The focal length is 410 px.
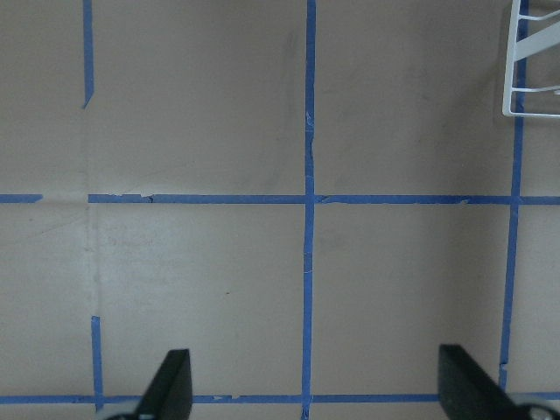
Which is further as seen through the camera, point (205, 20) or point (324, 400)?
point (324, 400)

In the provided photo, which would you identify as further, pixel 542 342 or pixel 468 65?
pixel 542 342

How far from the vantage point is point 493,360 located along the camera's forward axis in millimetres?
487

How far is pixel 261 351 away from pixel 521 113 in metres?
0.404

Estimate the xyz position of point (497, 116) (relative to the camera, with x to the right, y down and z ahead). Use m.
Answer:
(0.243, -0.105, 0.459)

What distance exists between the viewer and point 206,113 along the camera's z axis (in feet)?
1.483

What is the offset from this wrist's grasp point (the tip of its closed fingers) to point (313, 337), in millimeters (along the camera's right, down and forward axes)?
(26, 92, 320)

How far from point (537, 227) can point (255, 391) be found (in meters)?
0.383

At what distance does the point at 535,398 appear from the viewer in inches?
19.41

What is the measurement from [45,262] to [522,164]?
558 millimetres

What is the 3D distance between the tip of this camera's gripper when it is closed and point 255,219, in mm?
311

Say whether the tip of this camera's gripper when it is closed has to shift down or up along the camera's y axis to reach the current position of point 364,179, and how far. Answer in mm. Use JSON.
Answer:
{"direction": "up", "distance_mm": 92}

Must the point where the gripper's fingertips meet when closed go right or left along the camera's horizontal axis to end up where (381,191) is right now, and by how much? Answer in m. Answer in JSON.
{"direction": "right", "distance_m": 0.102}

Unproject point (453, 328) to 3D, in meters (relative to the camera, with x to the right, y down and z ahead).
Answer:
(0.204, 0.141, 0.482)

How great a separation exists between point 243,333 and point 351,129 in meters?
0.267

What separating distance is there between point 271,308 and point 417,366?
189 millimetres

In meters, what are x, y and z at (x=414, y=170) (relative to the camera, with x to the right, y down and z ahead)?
(0.151, -0.045, 0.463)

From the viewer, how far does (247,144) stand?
45.6 centimetres

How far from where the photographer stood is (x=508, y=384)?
1.609 ft

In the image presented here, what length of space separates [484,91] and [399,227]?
18.0 centimetres

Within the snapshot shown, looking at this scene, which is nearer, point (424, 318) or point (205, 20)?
point (205, 20)

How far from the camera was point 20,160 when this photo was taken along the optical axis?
1.485ft

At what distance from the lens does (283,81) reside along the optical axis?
450 millimetres

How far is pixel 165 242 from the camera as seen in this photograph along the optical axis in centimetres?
46.5

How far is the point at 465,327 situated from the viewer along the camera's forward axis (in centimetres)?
48.2
